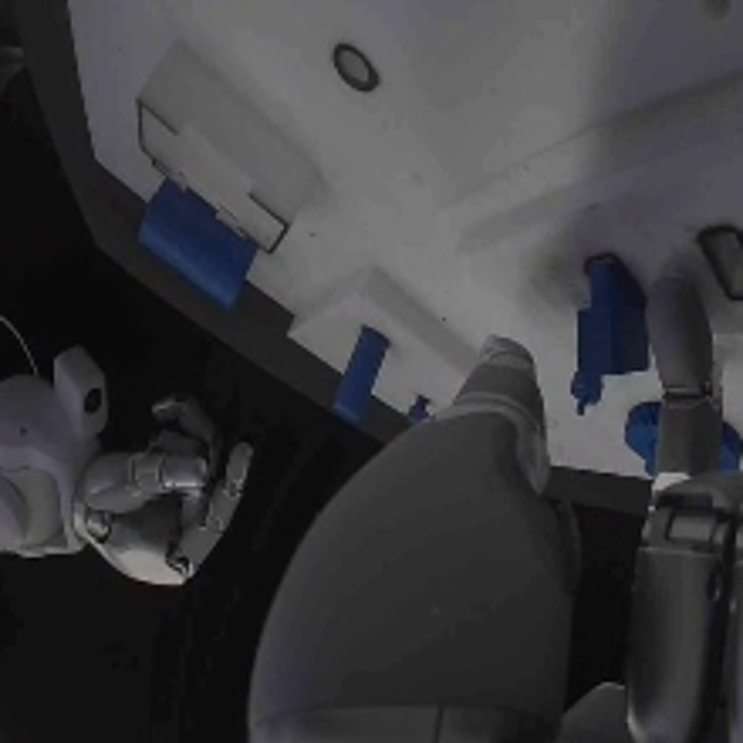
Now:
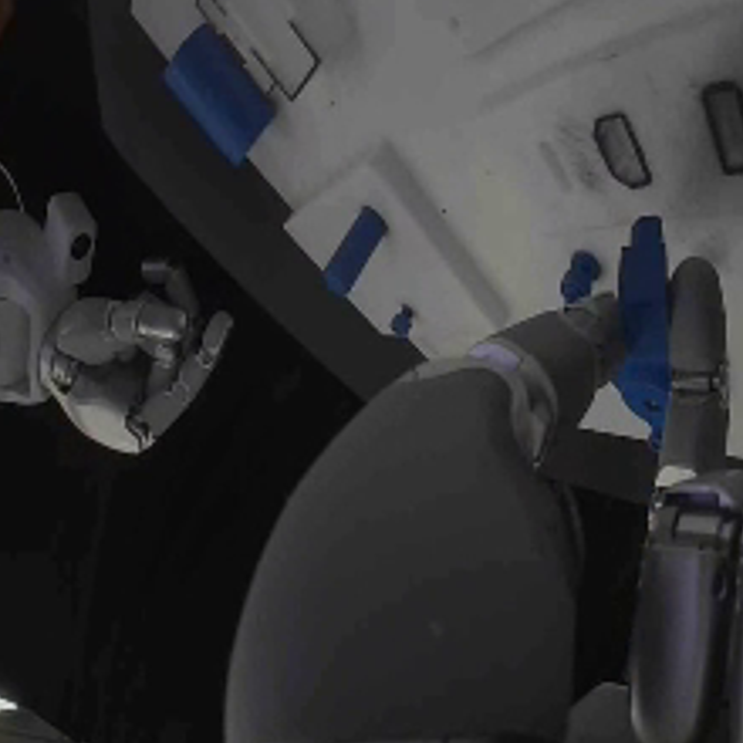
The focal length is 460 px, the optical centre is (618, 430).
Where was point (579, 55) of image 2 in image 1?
[558, 194]
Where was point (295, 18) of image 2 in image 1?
[253, 188]
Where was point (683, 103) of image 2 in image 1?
[679, 244]
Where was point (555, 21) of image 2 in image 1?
[526, 162]
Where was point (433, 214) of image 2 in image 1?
[435, 325]
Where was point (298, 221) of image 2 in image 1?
[305, 329]
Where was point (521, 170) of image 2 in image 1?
[516, 299]
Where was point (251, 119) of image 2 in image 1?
[236, 260]
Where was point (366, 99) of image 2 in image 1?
[345, 234]
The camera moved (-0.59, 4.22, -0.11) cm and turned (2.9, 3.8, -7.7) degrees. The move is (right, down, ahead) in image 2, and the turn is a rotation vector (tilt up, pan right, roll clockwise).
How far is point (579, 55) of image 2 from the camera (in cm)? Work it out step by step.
Same point in image 1: (558, 194)
Lens distortion: too large to triangulate
Depth: about 12.0 cm
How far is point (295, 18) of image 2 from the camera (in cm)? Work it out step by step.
Same point in image 1: (253, 188)
Lens distortion: too large to triangulate
Depth: about 11.3 cm
